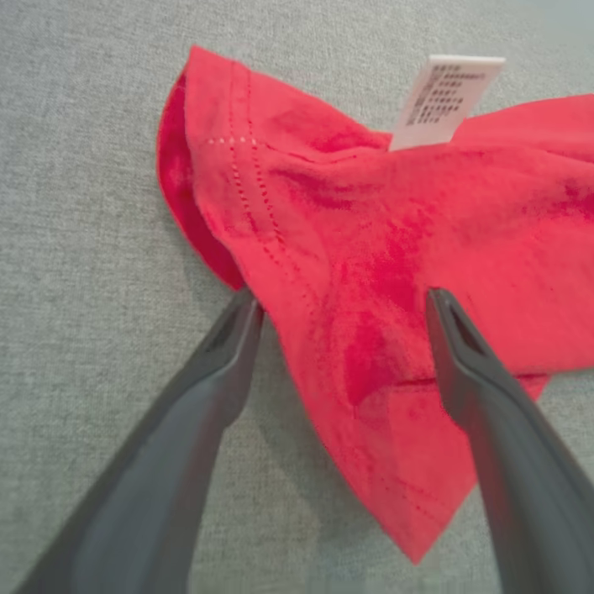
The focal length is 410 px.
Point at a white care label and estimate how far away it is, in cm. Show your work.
Position in the image: (453, 80)
Opposite edges: (404, 148), (469, 56)
Size in pixels = sqrt((469 - 404)**2 + (148 - 56)**2) = 113 px
Real size ~ 3.2 cm
Depth = focal length * real size / size in pixels = 410 * 3.2 / 113 = 11.6 cm
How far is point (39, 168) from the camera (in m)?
0.126
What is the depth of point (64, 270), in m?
0.118
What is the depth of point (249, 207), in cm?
10.8
